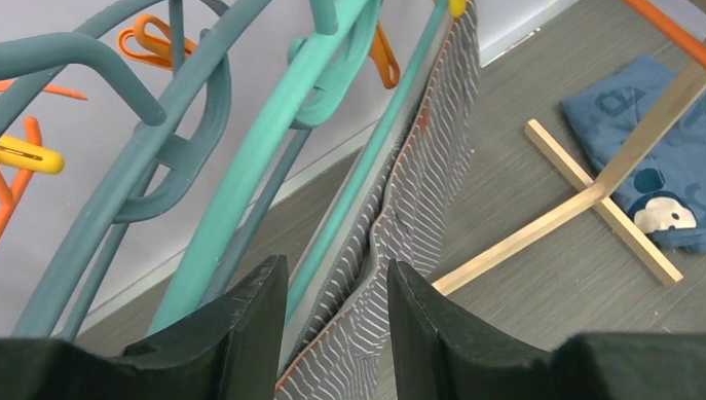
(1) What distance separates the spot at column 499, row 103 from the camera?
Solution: 687 millimetres
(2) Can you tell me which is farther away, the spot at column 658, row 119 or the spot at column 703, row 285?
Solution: The spot at column 703, row 285
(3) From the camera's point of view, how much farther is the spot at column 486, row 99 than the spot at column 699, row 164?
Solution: 121 millimetres
